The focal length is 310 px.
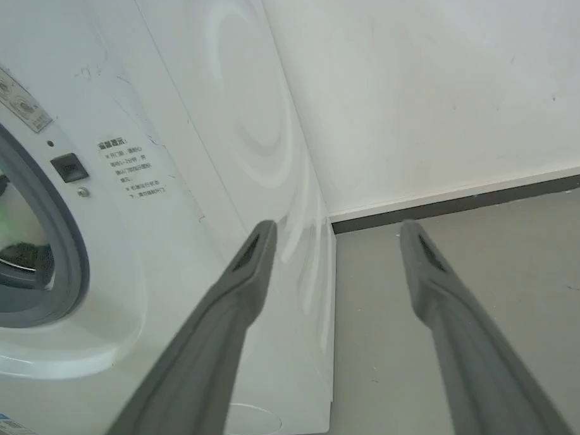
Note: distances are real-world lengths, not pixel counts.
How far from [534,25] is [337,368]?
778mm

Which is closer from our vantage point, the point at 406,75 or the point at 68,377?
the point at 68,377

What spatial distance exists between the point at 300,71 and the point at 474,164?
18.69 inches

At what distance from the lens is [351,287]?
28.16 inches

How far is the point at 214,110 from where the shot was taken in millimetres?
315

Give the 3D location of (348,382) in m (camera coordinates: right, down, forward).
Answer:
(0.101, 0.289, 0.537)

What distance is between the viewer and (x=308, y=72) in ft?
2.193

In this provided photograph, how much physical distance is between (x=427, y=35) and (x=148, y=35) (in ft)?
1.872

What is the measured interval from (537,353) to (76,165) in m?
0.655

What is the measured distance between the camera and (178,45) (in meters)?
0.274

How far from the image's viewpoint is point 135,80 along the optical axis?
214 mm

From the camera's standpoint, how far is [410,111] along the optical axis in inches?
26.57

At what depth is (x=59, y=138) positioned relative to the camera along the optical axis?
0.261 m

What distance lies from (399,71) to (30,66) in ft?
2.037

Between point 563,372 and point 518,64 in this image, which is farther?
point 518,64

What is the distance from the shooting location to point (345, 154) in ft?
2.480

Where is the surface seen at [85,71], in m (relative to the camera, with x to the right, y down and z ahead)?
(-0.129, -0.092, 0.208)

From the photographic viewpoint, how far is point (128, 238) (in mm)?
309

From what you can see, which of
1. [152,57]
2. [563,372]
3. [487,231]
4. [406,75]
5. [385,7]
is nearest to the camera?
[152,57]

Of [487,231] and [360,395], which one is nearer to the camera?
[360,395]

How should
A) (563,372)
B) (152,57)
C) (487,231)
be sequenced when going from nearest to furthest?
(152,57) → (563,372) → (487,231)

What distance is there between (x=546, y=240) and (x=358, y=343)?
1.568 ft

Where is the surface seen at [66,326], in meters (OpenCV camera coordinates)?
(-0.274, 0.135, 0.414)
